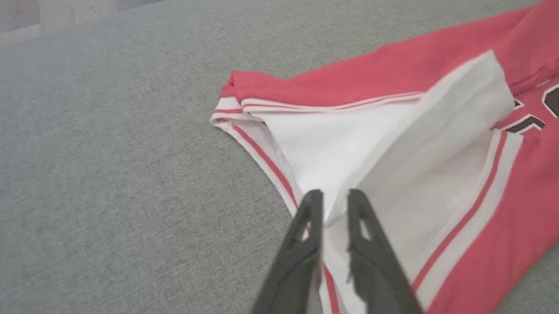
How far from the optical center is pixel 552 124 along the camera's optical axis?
0.589ft

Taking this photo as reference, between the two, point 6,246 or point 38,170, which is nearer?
point 6,246

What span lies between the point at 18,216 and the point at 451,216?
0.766 feet

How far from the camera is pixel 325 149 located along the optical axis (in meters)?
0.182

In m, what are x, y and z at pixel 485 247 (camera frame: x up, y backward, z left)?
(-0.046, -0.145, -0.103)

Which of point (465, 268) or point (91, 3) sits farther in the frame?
point (91, 3)

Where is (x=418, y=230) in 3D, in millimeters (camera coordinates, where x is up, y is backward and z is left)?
(-38, -155, -71)

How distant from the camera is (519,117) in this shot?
194mm

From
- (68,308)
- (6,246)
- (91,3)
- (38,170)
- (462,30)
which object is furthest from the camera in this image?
(91,3)

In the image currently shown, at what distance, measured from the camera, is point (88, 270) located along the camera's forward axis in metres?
0.170

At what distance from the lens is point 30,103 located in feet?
0.817

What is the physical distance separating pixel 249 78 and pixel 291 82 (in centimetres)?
2.7

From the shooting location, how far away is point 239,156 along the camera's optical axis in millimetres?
200

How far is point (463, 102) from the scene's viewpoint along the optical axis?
163 millimetres

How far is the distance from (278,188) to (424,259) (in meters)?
0.086

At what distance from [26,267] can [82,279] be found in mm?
31

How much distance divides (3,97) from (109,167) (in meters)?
0.123

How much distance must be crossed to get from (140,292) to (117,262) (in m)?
0.021

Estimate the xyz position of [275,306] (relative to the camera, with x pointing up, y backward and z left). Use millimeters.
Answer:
(-30, -63, 1)

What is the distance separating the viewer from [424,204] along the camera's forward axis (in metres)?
0.160

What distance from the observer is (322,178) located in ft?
0.568

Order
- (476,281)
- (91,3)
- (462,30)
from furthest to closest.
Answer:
1. (91,3)
2. (462,30)
3. (476,281)

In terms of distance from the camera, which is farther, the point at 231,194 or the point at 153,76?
the point at 153,76
